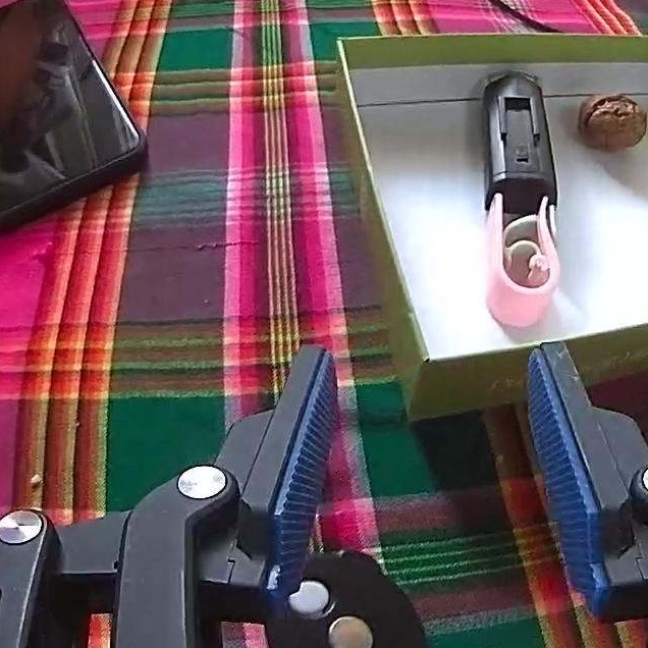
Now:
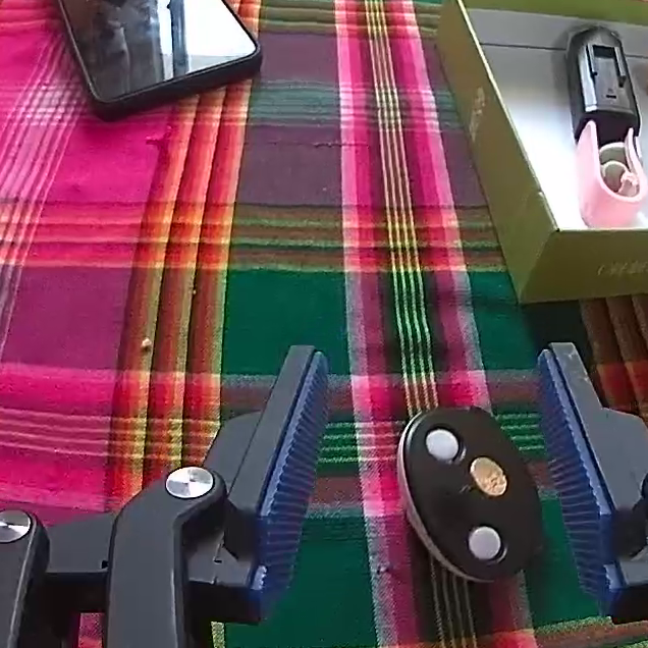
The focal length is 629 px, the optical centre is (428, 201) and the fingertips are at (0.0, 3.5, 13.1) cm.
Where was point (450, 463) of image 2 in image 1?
[318, 617]
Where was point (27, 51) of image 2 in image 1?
out of view
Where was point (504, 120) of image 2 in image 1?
[380, 222]
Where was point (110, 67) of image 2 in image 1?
[1, 173]
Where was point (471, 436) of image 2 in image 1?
[342, 586]
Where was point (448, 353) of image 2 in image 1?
[332, 481]
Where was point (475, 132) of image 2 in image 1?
[365, 222]
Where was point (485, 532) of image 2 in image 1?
out of view
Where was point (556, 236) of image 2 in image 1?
[430, 364]
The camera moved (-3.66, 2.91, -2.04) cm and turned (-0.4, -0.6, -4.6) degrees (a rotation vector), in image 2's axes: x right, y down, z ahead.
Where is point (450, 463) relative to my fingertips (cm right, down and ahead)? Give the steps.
Match in image 1: (318, 617)
Lens distortion: too large to triangulate
Depth: about 13.7 cm
Right of the camera: about 0.5 cm
Down from the camera: about 6.1 cm
From the fingertips = (right, down, depth) - fingertips = (0.5, 6.1, 13.7) - (0.0, 3.5, 13.1) = (0.5, 2.6, 0.6) cm
Between the fingers? no
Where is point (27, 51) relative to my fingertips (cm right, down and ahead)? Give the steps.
Match in image 1: out of view, so can't triangulate
Depth: about 23.9 cm
Right of the camera: about -18.4 cm
Down from the camera: about -6.9 cm
From the fingertips = (right, down, depth) - fingertips = (-18.4, -6.9, 23.9) - (0.0, 3.5, 13.1) = (-18.4, -10.4, 10.8) cm
Between the fingers? no
